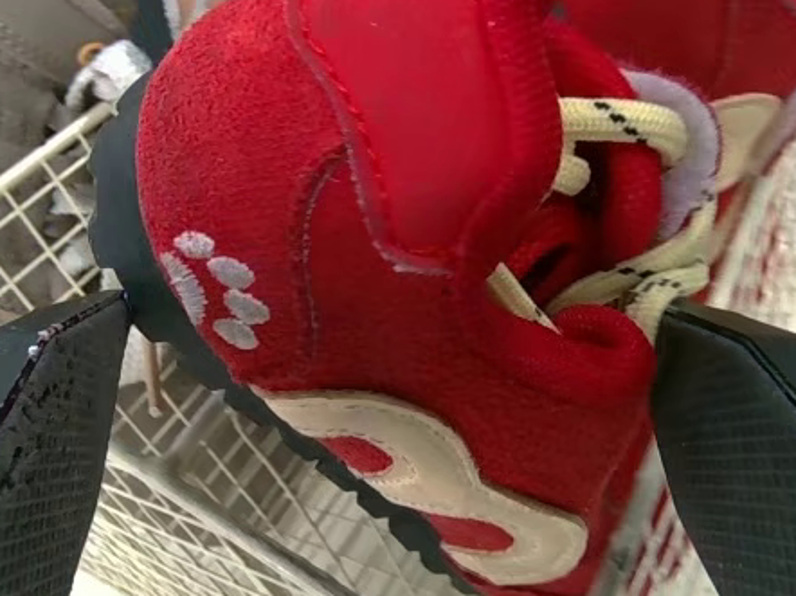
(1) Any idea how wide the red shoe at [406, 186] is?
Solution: approx. 6.8 cm
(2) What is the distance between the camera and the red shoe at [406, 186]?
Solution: approx. 6.8 cm
